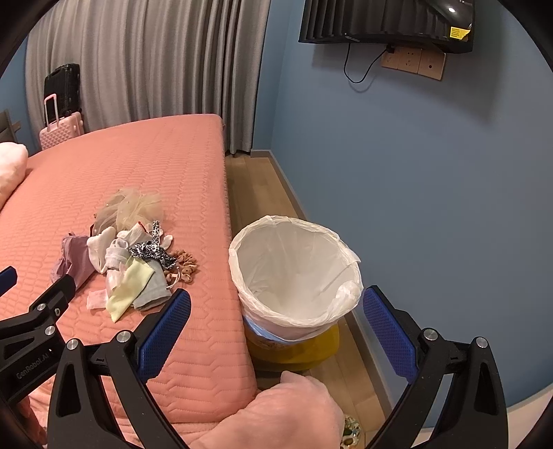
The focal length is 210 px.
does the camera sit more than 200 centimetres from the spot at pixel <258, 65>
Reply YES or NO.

NO

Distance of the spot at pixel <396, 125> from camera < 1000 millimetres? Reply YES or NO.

YES

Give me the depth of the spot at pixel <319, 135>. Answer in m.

Approx. 0.968 metres

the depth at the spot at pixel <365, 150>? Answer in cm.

Approx. 67.2 centimetres

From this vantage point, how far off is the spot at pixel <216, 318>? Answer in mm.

Approx. 302 millimetres

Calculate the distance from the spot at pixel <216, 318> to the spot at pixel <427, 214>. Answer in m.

Approx. 0.544 metres

